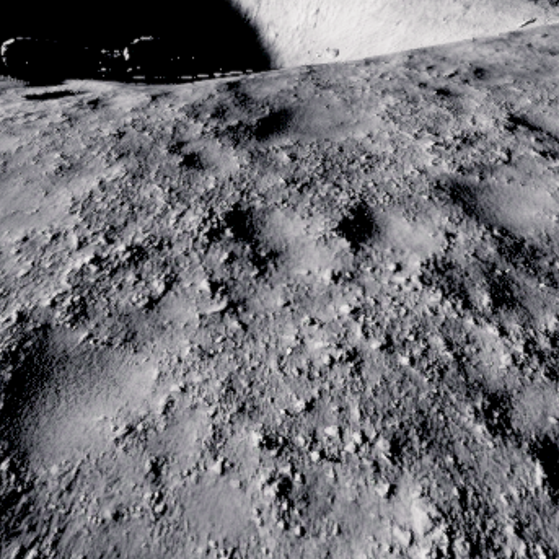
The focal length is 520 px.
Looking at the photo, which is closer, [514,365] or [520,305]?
[514,365]

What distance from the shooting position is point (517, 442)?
3288mm

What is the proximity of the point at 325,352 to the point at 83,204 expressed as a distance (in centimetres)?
275

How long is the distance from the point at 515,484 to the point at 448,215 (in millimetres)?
2499

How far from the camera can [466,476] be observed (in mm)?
3105

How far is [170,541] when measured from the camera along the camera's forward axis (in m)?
2.70

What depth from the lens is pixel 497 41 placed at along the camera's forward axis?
10.4 meters

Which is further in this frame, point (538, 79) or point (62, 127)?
point (538, 79)

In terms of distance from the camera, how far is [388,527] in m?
2.87

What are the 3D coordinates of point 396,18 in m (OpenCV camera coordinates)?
(14.37, -32.12, 62.20)

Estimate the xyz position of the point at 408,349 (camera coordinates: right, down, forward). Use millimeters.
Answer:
(813, 421, 3734)

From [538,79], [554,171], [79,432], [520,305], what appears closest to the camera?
[79,432]

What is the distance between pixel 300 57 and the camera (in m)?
64.3

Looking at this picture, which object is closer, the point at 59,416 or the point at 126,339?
the point at 59,416

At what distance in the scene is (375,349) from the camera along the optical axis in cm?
371

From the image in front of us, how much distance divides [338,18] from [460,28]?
16452 mm

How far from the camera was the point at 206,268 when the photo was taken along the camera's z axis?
4.22 metres

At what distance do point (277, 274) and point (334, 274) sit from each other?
1.46ft

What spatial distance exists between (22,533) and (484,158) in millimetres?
5370

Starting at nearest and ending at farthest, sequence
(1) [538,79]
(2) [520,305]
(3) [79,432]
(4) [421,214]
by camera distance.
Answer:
(3) [79,432]
(2) [520,305]
(4) [421,214]
(1) [538,79]

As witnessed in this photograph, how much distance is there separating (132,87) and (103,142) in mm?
3297

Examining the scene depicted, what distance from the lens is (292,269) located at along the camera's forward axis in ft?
14.0

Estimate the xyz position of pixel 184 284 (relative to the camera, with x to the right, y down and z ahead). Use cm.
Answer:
(-75, 2, 406)
